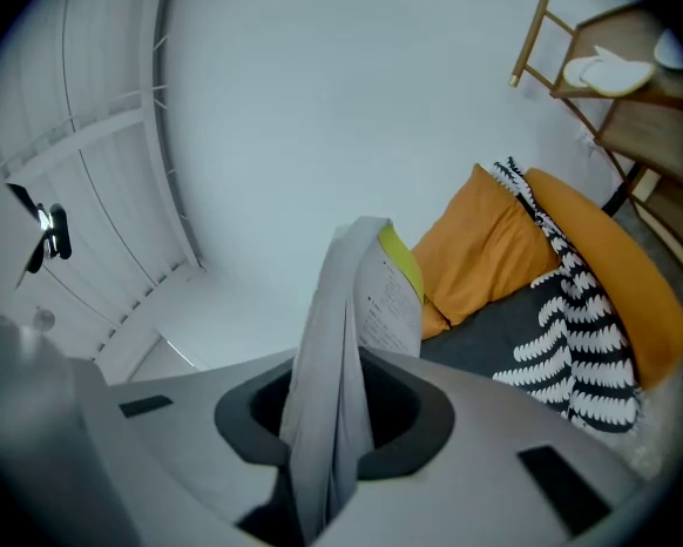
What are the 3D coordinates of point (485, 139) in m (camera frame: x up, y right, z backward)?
(0.462, 0.509, -0.422)

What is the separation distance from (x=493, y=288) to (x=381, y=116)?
2.391ft

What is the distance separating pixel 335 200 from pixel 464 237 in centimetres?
57.5

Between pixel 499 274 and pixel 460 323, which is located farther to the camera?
pixel 460 323

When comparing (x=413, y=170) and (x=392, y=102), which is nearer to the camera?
(x=392, y=102)

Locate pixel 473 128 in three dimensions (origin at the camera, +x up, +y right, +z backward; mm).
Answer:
(492, 461, -416)

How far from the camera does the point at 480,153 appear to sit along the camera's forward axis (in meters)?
0.460

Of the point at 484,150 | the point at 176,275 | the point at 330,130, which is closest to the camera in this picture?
the point at 484,150

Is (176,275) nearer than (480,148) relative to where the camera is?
No

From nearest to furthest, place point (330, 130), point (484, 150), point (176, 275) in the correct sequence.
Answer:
point (484, 150) → point (330, 130) → point (176, 275)

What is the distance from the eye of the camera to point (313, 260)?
3.590 feet

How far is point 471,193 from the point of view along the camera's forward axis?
461 millimetres

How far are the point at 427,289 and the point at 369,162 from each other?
1.896 feet

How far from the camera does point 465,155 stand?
489mm

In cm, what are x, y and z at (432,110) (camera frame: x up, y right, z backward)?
(55.4, 31.8, -43.2)

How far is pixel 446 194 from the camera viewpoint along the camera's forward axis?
2.005 feet

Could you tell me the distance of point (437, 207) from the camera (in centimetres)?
66.3

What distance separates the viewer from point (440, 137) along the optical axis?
0.485 m

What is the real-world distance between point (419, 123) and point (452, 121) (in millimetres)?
117

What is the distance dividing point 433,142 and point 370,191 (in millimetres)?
325

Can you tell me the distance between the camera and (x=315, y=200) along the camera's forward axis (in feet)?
2.681

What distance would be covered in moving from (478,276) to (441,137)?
1.668ft

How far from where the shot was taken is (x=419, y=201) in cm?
68.2
